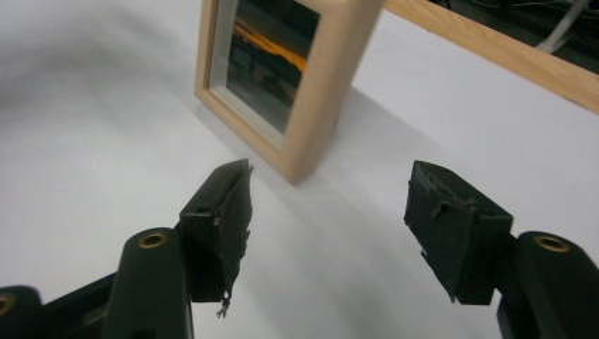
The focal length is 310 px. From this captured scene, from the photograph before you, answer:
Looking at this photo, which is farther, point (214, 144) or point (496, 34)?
point (496, 34)

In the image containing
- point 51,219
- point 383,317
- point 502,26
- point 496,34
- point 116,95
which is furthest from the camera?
point 502,26

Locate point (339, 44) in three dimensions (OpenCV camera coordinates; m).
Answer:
(0.021, -0.064, 0.157)

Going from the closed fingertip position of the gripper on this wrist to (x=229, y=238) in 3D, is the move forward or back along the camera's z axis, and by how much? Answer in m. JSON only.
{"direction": "back", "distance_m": 0.034}

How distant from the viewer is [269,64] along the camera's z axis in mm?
200

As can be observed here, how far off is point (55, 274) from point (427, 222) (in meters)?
0.210

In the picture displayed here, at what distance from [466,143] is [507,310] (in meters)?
0.208

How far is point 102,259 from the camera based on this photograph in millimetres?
188

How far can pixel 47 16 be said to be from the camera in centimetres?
34.3

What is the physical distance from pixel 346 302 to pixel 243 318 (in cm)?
5.9

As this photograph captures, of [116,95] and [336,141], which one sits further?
[116,95]

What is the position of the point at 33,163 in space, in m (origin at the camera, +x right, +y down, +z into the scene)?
(-0.199, -0.005, 0.228)

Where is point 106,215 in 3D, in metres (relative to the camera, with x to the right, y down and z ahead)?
(-0.129, 0.031, 0.205)

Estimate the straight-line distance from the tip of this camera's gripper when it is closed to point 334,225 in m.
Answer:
0.096

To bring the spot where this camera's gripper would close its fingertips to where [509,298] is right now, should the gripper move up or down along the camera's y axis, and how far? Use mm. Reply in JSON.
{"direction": "down", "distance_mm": 21}

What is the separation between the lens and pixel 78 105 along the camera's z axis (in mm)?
264

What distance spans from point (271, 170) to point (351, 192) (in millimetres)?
60

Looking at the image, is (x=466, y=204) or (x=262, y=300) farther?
(x=262, y=300)

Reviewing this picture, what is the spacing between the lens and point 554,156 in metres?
0.238

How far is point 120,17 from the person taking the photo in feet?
1.130

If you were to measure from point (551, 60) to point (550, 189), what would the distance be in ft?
0.681

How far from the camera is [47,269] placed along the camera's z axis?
184 mm

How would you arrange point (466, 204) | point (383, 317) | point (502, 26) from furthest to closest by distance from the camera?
point (502, 26) > point (383, 317) > point (466, 204)

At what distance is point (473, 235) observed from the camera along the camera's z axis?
7.0cm

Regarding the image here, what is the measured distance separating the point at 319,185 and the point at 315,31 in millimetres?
102

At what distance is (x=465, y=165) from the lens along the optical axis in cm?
23.1

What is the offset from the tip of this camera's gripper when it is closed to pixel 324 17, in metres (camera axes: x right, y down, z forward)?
(0.004, -0.084, 0.044)
